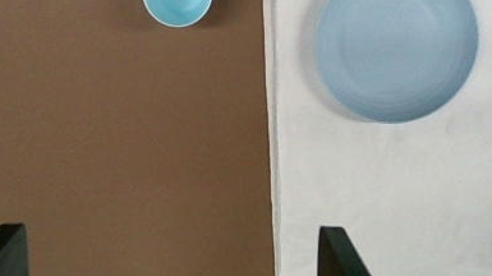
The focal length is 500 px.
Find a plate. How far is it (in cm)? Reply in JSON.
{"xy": [396, 31], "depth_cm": 60.9}
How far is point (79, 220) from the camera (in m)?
0.658
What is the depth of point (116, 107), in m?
0.637
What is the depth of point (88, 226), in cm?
65.9
